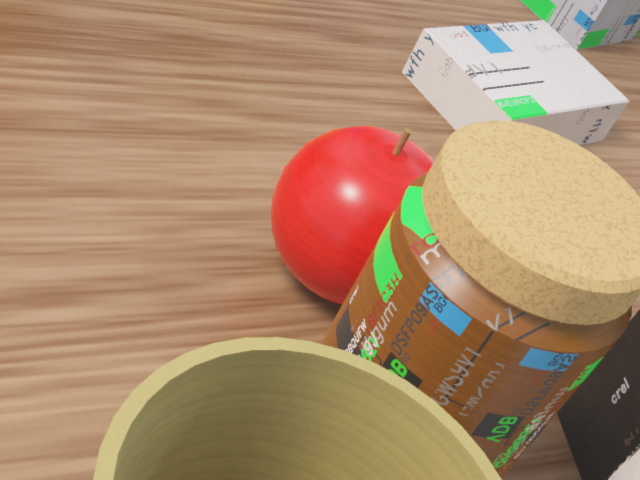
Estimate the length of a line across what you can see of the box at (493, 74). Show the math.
True span: about 10.6 cm
Endpoints: (406, 64), (615, 88)
Apparent span = sqrt((615 - 406)^2 + (88 - 64)^2) = 210 px
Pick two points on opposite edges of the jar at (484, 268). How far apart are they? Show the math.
True span: about 6.2 cm
Endpoints: (398, 204), (602, 357)
Apparent span = sqrt((602 - 398)^2 + (357 - 204)^2) = 255 px
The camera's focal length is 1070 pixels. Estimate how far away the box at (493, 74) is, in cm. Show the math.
Distance = focal length * true span / apparent span = 1070 * 10.6 / 210 = 54.0 cm
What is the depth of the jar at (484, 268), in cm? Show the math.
Distance = focal length * true span / apparent span = 1070 * 6.2 / 255 = 26.0 cm
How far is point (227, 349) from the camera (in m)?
0.19
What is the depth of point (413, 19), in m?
0.56
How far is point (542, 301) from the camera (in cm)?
24.3
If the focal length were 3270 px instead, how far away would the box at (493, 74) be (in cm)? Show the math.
Distance = focal length * true span / apparent span = 3270 * 10.6 / 210 = 165.1 cm
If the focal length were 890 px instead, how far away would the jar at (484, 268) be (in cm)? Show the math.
Distance = focal length * true span / apparent span = 890 * 6.2 / 255 = 21.6 cm
